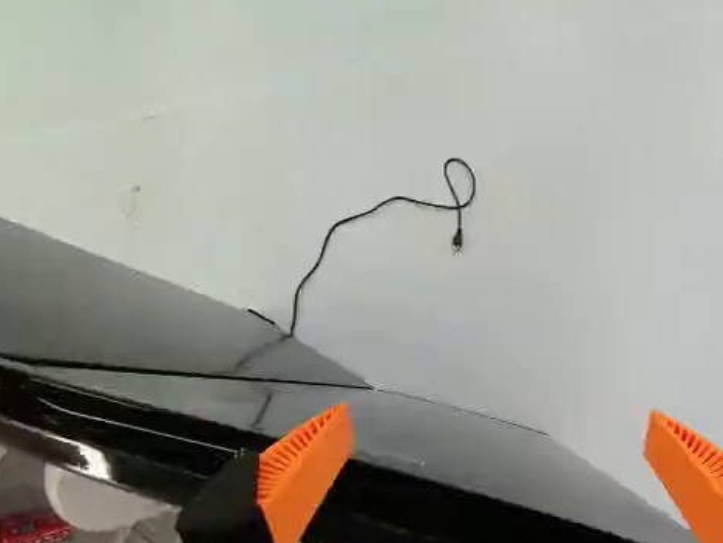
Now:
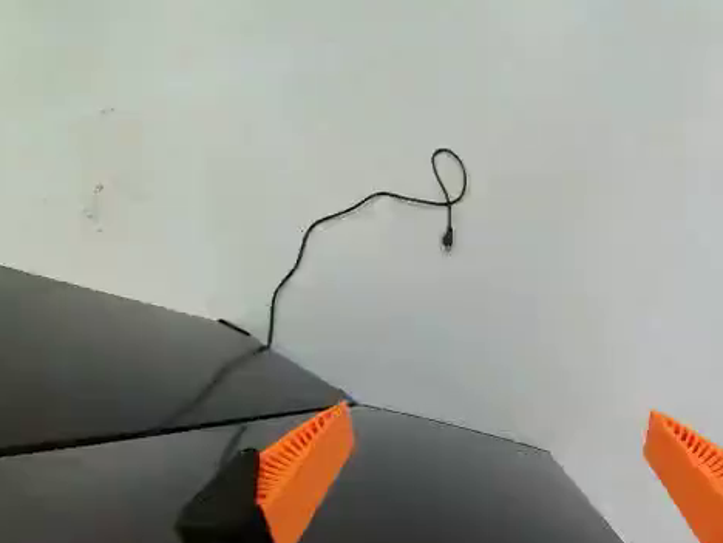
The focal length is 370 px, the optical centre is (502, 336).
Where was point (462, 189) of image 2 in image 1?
[471, 194]
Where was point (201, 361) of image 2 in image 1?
[244, 336]
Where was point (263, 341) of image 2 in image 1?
[286, 329]
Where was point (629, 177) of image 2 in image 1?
[624, 186]
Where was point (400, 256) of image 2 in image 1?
[414, 254]
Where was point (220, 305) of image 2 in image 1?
[250, 295]
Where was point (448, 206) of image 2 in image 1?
[458, 210]
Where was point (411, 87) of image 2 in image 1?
[426, 102]
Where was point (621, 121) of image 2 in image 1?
[617, 135]
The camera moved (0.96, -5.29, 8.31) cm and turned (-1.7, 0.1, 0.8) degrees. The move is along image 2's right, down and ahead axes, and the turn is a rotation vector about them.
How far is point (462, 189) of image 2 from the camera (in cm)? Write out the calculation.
Same point in image 1: (471, 194)
Lens distortion: small
With the camera's turn undone = (471, 194) rotated by (1.7, -0.1, -0.8) degrees = (468, 182)
Parallax in y = 182 − 189 = -7 px, too small to triangulate
Depth by eye ≈ 101.3 cm
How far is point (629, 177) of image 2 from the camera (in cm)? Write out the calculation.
Same point in image 1: (624, 186)
Lens distortion: small
With the camera's turn undone = (624, 186) rotated by (1.7, -0.1, -0.8) degrees = (623, 171)
Parallax in x = 623 − 629 = -6 px, too small to triangulate
Depth by eye ≈ 103.0 cm
